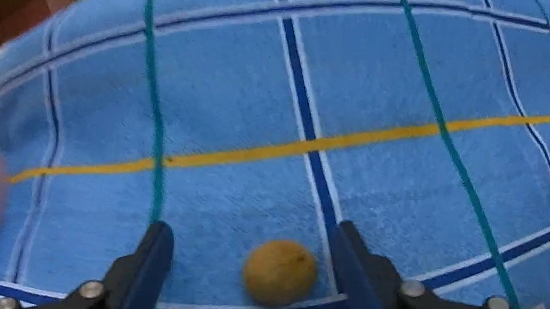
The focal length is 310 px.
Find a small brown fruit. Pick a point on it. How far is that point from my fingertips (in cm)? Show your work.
Where the fingertips would meet: pixel (251, 230), depth ≈ 13.1 cm
Small brown fruit: pixel (280, 272), depth ≈ 10.2 cm
Ahead = object depth - fingertip depth = 10.2 - 13.1 = -2.9 cm
Right of the fingertips ≈ 1.0 cm
Down from the fingertips ≈ 0.8 cm
Total distance = sqrt(ahead^2 + right^2 + down^2) = sqrt((-2.9)^2 + 1.0^2 + 0.8^2) = 3.2 cm
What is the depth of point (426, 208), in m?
0.13
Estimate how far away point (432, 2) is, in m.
0.16
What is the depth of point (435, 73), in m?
0.16
